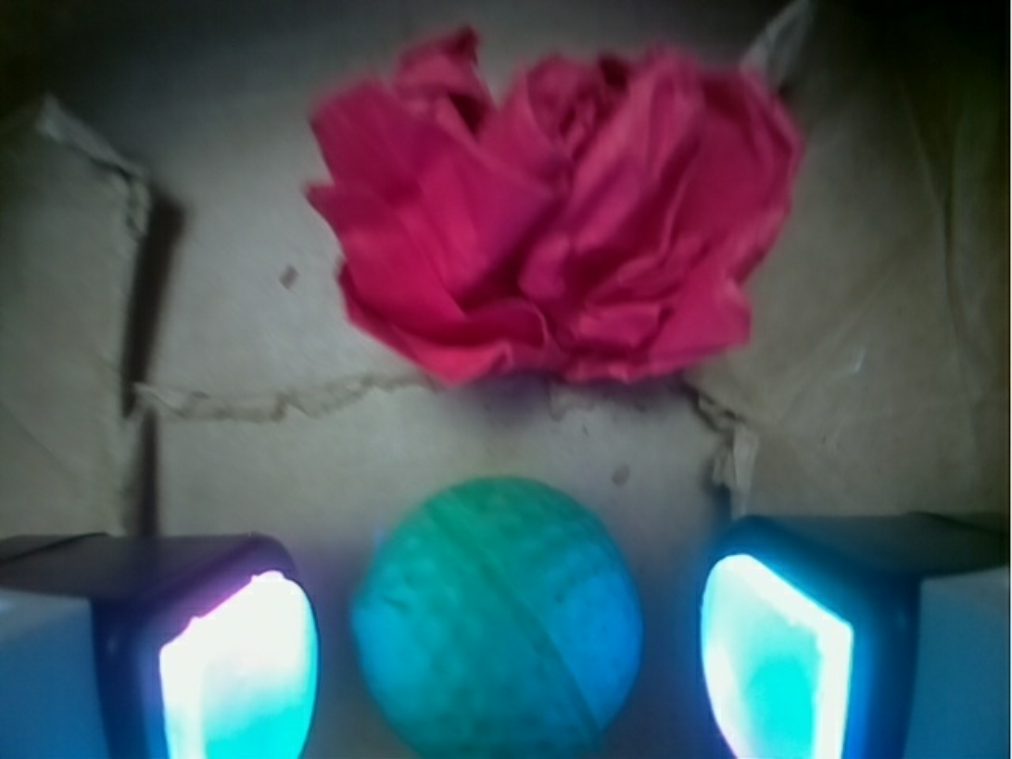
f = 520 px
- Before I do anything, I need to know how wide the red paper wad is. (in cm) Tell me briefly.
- 5.5 cm
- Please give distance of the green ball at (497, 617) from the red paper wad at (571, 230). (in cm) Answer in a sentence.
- It comes to 4.4 cm.
